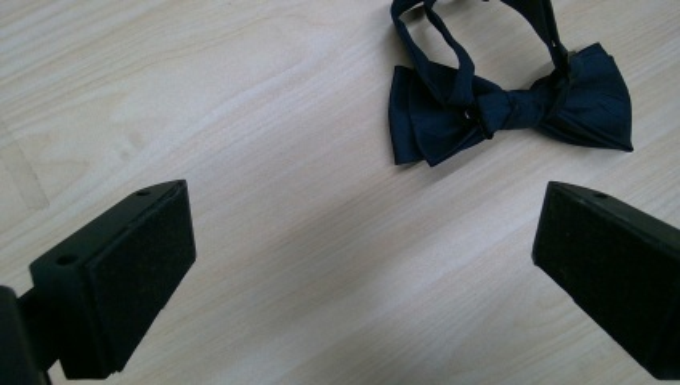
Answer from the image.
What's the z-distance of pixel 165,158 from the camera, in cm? about 16.2 cm
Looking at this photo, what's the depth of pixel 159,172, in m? about 0.161 m
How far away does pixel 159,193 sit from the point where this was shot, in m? about 0.083 m
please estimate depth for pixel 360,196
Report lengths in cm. about 16.4 cm
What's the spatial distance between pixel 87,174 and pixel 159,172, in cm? about 3.3 cm
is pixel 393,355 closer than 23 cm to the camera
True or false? true
